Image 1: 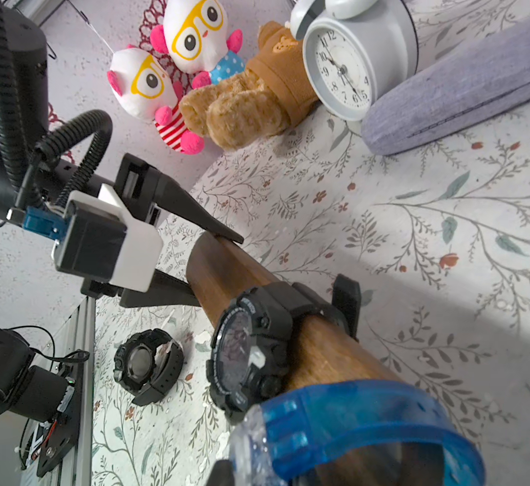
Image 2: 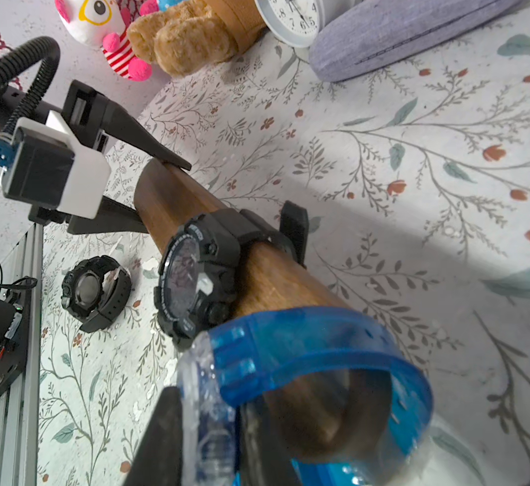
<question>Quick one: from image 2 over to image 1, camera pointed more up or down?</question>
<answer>Up</answer>
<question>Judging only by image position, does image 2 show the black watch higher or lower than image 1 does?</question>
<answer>Higher</answer>
